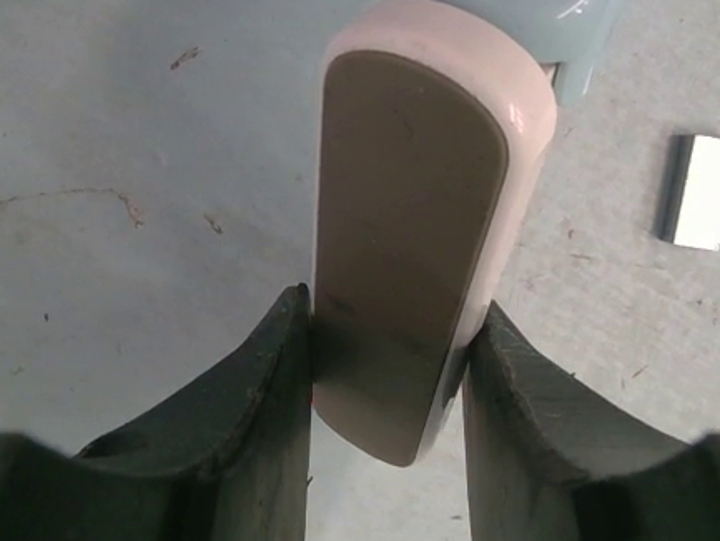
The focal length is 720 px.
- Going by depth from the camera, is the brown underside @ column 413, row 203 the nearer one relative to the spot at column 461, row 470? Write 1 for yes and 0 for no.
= 1
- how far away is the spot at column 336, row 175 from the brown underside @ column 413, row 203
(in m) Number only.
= 0.011
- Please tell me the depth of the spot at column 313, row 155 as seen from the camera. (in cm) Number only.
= 16.3
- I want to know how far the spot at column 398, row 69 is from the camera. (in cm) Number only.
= 7.9
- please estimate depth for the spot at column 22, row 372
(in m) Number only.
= 0.168
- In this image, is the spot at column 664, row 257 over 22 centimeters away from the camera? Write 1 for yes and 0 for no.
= 0
